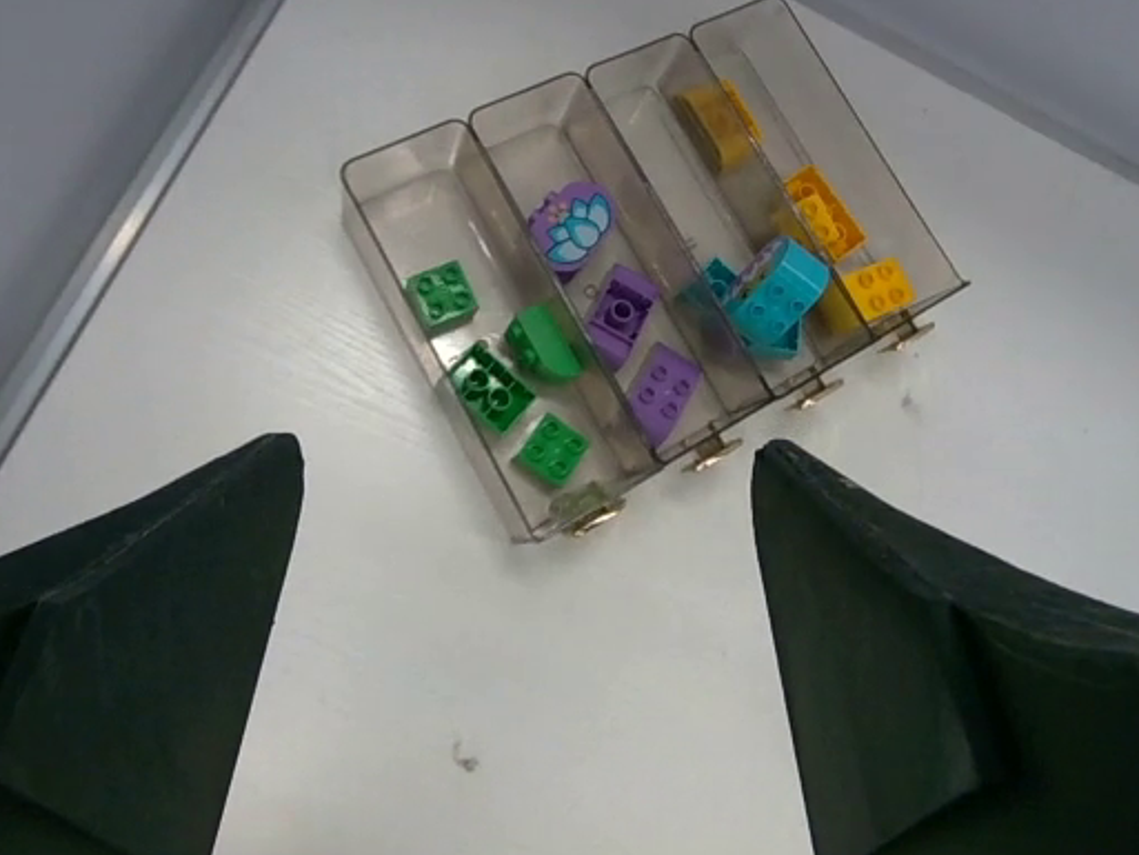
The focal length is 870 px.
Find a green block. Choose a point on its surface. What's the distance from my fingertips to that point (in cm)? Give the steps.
Where the fingertips would meet: at (520, 454), depth ≈ 14.9 cm
Green block: at (440, 296), depth ≈ 49.5 cm
Forward = object depth - fingertip depth = 49.5 - 14.9 = 34.6 cm
Right of the fingertips ≈ -5.8 cm
Down from the fingertips ≈ -5.1 cm
Straight-line distance = sqrt(forward^2 + right^2 + down^2) = sqrt(34.6^2 + (-5.8)^2 + (-5.1)^2) = 35.5 cm
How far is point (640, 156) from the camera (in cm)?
57.5
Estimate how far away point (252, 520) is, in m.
0.12
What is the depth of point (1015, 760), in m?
0.06
